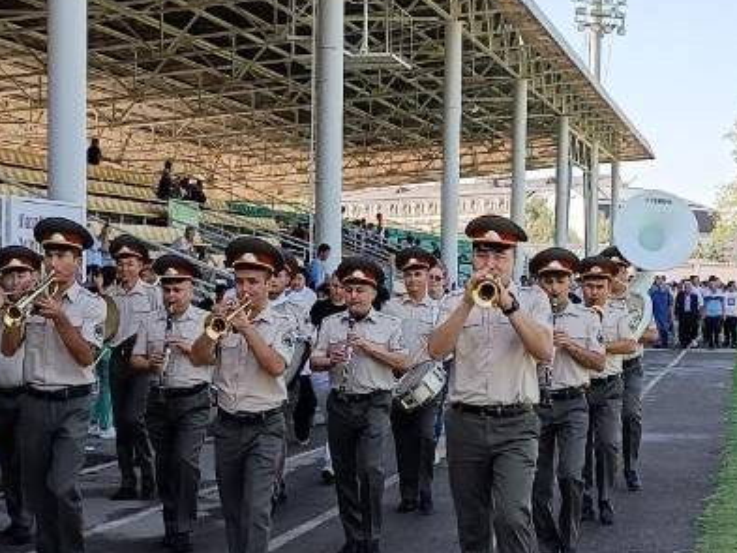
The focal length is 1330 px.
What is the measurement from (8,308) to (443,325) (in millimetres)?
2414

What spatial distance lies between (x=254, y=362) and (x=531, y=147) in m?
50.7

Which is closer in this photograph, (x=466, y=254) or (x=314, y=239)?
(x=314, y=239)

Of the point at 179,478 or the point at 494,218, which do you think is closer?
the point at 494,218

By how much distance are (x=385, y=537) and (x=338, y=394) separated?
1087 millimetres

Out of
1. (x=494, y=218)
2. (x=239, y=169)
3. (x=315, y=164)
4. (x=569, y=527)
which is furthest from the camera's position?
(x=239, y=169)

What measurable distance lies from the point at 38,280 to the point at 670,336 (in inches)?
1091

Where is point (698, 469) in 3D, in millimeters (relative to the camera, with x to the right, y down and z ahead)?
(3090, 1815, 12637)

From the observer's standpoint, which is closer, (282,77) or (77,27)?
(77,27)

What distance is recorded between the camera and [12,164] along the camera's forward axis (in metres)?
33.2

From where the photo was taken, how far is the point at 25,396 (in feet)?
23.5

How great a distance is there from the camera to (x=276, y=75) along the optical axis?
38.8 metres

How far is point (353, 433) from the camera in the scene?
8562 mm

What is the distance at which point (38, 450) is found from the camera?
7.01 m

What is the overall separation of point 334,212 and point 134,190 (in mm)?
13268

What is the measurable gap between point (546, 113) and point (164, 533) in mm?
37538

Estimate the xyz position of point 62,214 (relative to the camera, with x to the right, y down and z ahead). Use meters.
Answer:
(-3.17, -0.64, 13.62)

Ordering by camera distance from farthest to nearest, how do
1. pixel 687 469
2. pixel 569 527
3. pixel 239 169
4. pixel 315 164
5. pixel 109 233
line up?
pixel 239 169
pixel 315 164
pixel 109 233
pixel 687 469
pixel 569 527

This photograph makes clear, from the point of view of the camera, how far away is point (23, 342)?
23.9 feet

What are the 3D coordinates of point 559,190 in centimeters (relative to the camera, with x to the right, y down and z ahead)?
(619, -280, 4359)

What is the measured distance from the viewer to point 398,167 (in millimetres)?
62365

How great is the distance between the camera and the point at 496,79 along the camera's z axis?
39.6 meters

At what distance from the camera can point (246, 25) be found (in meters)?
33.7
